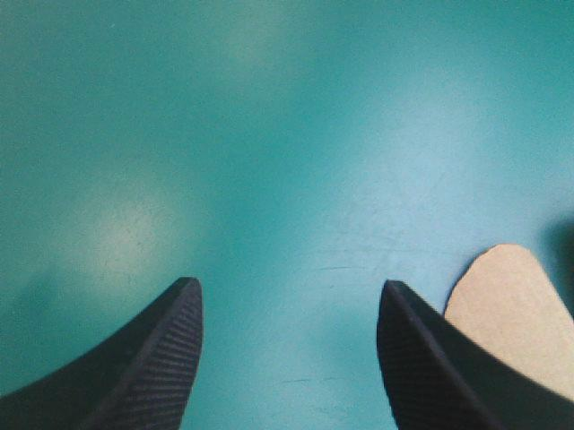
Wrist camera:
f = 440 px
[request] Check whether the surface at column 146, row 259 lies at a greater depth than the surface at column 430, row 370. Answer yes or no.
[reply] yes
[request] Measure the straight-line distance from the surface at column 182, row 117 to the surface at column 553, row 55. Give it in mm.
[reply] about 321 mm
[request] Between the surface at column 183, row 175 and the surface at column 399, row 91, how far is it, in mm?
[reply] about 201 mm
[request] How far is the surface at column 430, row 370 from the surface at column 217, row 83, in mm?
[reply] about 361 mm
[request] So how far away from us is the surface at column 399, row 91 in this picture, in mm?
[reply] about 382 mm
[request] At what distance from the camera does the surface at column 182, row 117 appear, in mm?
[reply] about 401 mm
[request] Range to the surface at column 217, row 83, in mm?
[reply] about 407 mm
